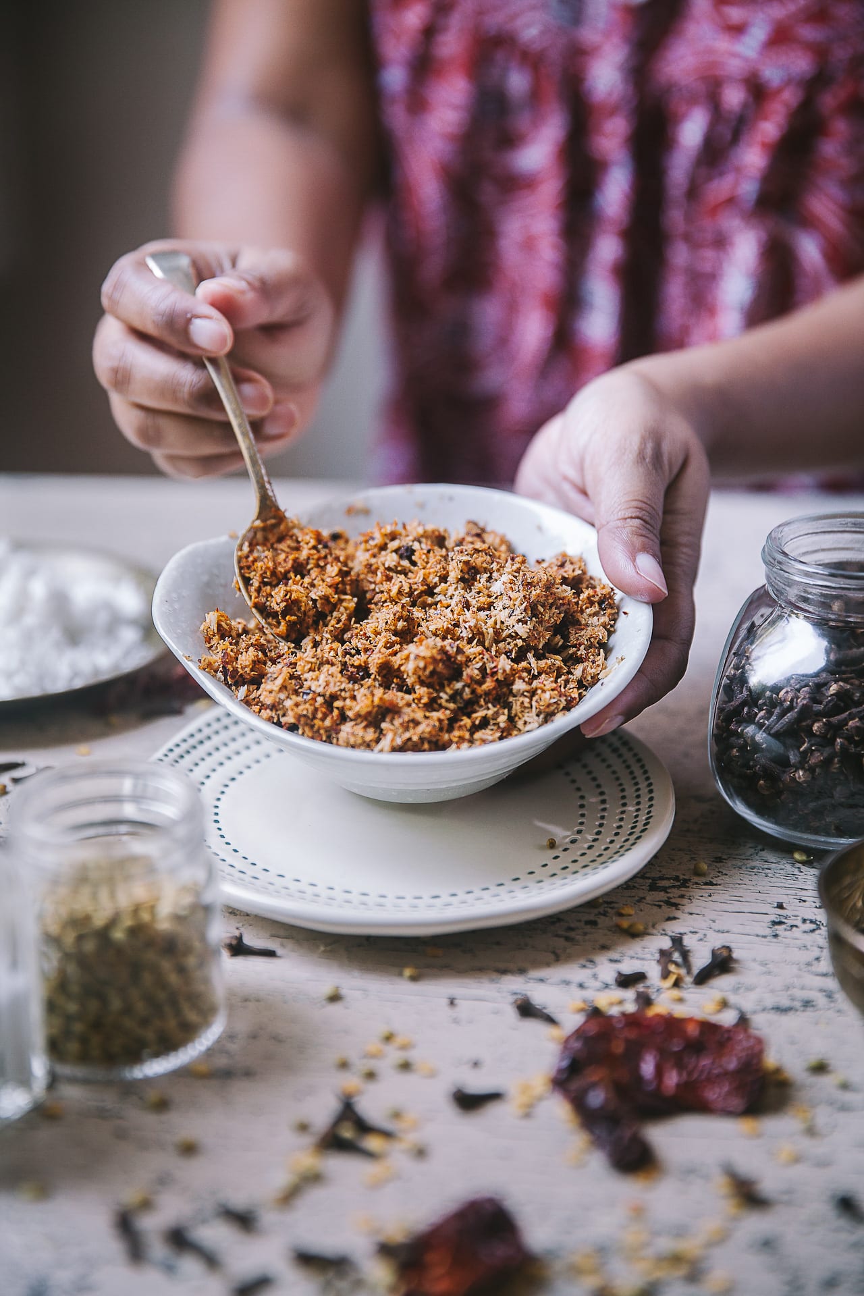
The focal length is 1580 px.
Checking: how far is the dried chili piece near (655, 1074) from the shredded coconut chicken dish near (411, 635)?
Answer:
16.7 cm
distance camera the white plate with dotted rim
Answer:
51.1 cm
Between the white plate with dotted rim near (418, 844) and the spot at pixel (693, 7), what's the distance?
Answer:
46.7 cm
